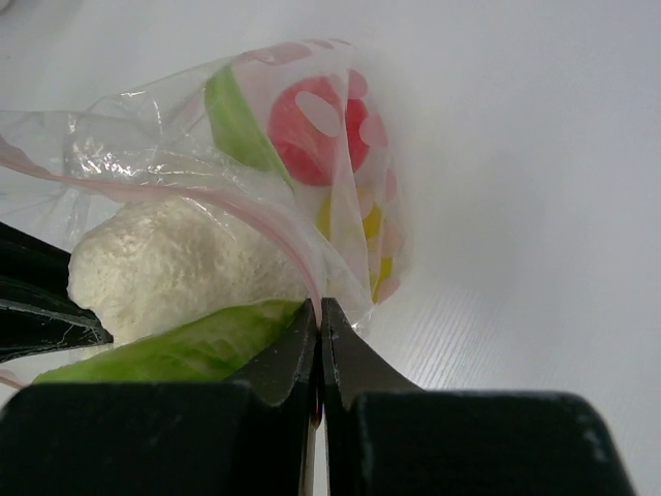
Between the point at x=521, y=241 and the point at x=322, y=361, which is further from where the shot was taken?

The point at x=521, y=241.

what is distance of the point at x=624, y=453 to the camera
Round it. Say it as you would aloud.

Thirty-two centimetres.

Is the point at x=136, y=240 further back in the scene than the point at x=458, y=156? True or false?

False.

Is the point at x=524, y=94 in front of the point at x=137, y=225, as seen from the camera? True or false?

False.

